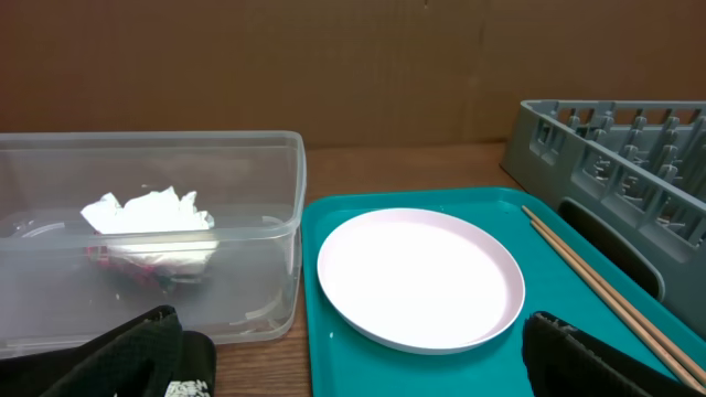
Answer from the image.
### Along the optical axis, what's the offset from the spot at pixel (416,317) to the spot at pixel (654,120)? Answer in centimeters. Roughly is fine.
~29 cm

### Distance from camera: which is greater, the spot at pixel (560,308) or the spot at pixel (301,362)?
the spot at pixel (560,308)

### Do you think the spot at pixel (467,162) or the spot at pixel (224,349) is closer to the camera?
the spot at pixel (224,349)

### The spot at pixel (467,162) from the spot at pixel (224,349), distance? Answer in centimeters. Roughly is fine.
~45 cm

